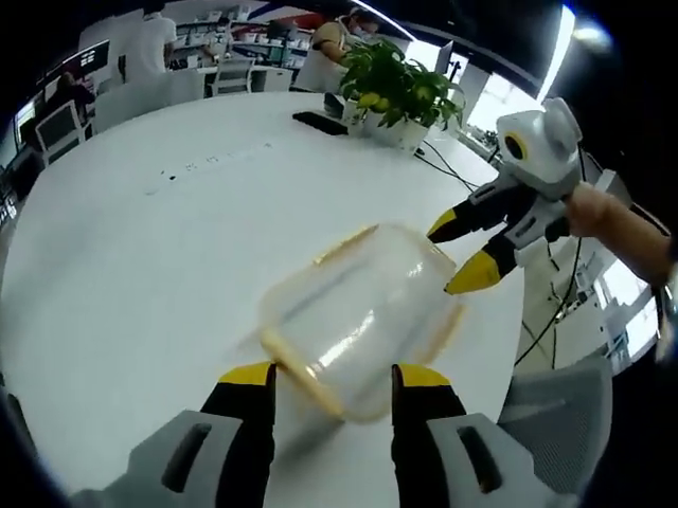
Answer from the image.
> Which one is farther, camera-wise: the spot at (351, 162) or the spot at (311, 243)? Use a full sentence.
Seen from the camera, of the spot at (351, 162) and the spot at (311, 243) the further one is the spot at (351, 162).
> Which one is farther, camera-wise: the spot at (475, 245) or the spot at (352, 92)? Use a full sentence.
Seen from the camera, of the spot at (475, 245) and the spot at (352, 92) the further one is the spot at (352, 92).
> Which one is farther, camera-wise: the spot at (379, 95) or the spot at (150, 234)? Use a full sentence.
Seen from the camera, of the spot at (379, 95) and the spot at (150, 234) the further one is the spot at (379, 95).
> What is the distance between the spot at (379, 95) and the spot at (242, 140), measured point to point (mm)? A rough figure will do. Use a full sentence.
The distance separating the spot at (379, 95) and the spot at (242, 140) is roughly 359 mm.
> In this picture, how far from the camera is the spot at (242, 140) (mm)? A rough figure will do. Use a full sentence.
The depth at the spot at (242, 140) is 396 mm.
